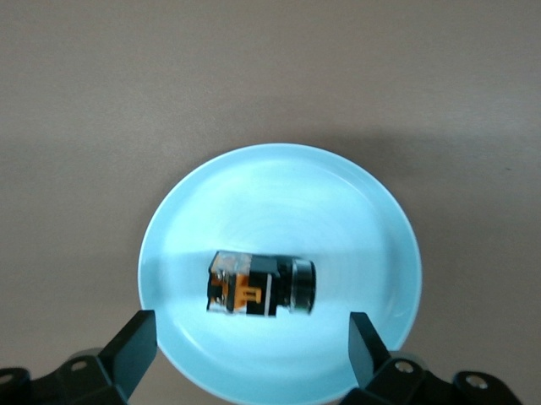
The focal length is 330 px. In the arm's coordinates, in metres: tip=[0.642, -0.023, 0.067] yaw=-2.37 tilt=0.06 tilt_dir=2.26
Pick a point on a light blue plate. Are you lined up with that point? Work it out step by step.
Light blue plate: at (279, 194)
Spot straight below the gripper: (256, 300)
Error right in the image ≈ 0.015 m
Error up in the image ≈ 0.062 m
Image right, in the arm's axes = (cos(yaw), sin(yaw)) = (cos(-2.37), sin(-2.37)) = (-0.717, -0.697)
Image up, in the arm's axes = (-sin(yaw), cos(yaw)) = (0.697, -0.717)
Move = error right × image right + error up × image up = 0.015 × (-0.717, -0.697) + 0.062 × (0.697, -0.717) = (0.032, -0.055) m
Goal = tip + move = (0.642, -0.023) + (0.032, -0.055) = (0.674, -0.078) m
Distance to move = √(0.032² + (-0.055)²) = 0.064 m
Lined up (within 0.02 m)? 0.064 ≥ 0.02, so no
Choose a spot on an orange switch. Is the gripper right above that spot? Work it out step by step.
Orange switch: at (261, 287)
Spot straight below the gripper: (256, 300)
Error right in the image ≈ 0.003 m
Error up in the image ≈ 0.008 m
Image right, in the arm's axes = (cos(yaw), sin(yaw)) = (cos(-2.37), sin(-2.37)) = (-0.717, -0.697)
Image up, in the arm's axes = (-sin(yaw), cos(yaw)) = (0.697, -0.717)
Move = error right × image right + error up × image up = 0.003 × (-0.717, -0.697) + 0.008 × (0.697, -0.717) = (0.003, -0.008) m
Goal = tip + move = (0.642, -0.023) + (0.003, -0.008) = (0.645, -0.031) m
Distance to move = √(0.003² + (-0.008)²) = 0.009 m
Lined up (within 0.02 m)? 0.009 < 0.02, so yes
